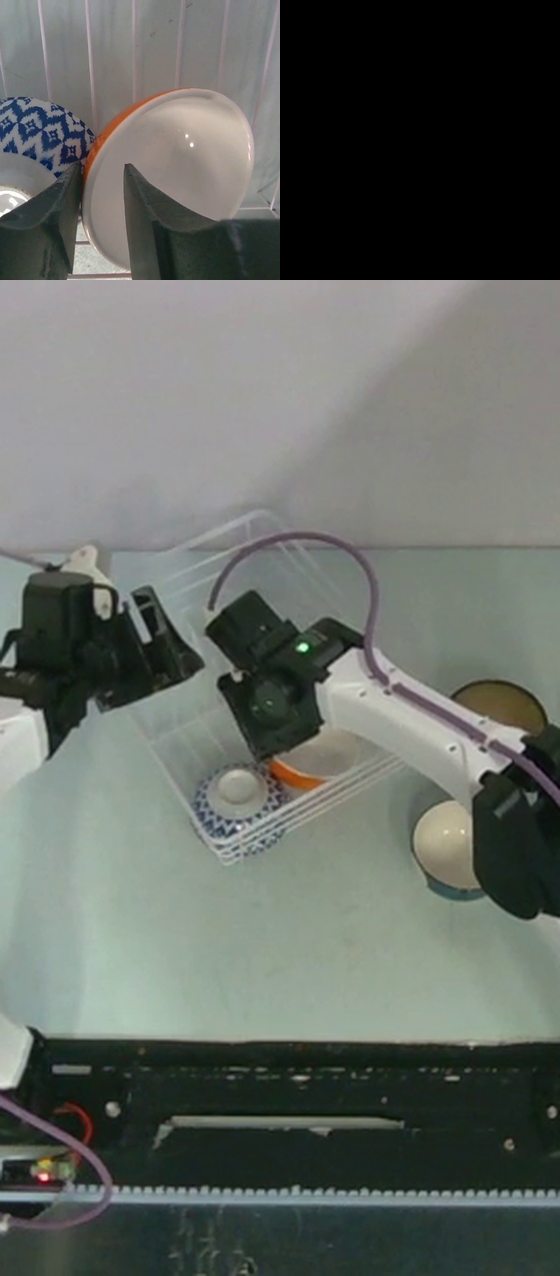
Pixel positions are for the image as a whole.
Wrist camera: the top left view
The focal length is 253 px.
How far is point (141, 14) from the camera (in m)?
0.18
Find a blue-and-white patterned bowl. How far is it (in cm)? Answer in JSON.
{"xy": [25, 131], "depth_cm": 15.4}
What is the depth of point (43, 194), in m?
0.10
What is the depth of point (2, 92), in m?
0.20
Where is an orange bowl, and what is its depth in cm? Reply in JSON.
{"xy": [182, 158], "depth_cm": 17.5}
